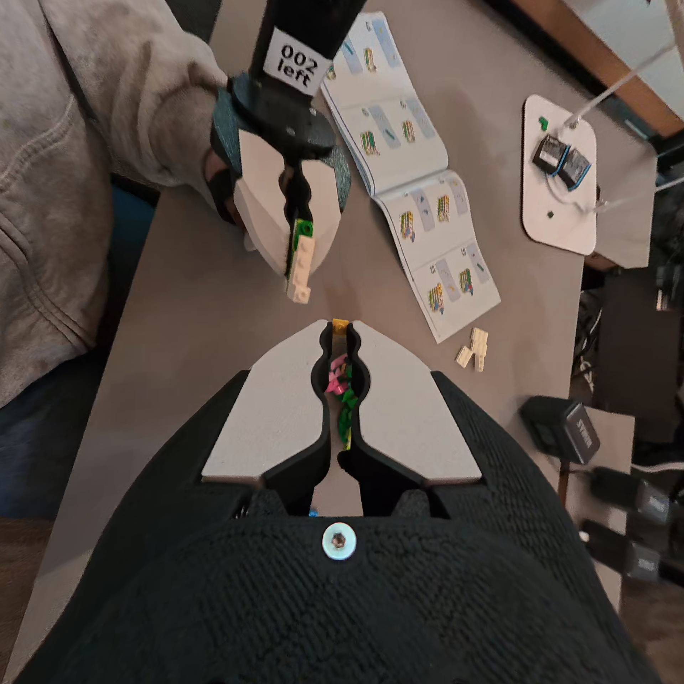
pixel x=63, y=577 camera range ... 8.8 inches
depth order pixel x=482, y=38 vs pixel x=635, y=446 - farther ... pixel x=635, y=446
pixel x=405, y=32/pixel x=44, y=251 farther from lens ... pixel x=405, y=32
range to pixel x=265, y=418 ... 3.1 inches
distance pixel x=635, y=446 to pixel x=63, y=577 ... 95.5 inches
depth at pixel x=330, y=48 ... 7.1 inches
